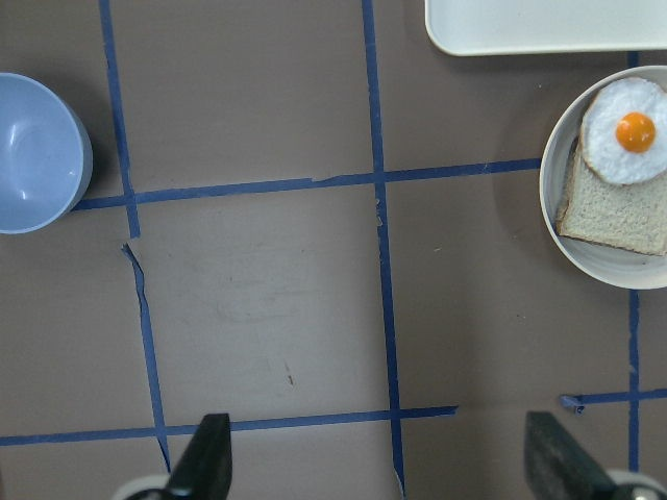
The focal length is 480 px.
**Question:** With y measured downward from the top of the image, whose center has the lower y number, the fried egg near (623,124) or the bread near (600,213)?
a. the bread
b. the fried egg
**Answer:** b. the fried egg

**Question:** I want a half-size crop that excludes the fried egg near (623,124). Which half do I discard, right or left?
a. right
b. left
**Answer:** a. right

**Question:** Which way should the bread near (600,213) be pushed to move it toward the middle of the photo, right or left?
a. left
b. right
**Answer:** a. left

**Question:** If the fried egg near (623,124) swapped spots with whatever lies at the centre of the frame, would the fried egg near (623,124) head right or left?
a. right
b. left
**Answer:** b. left

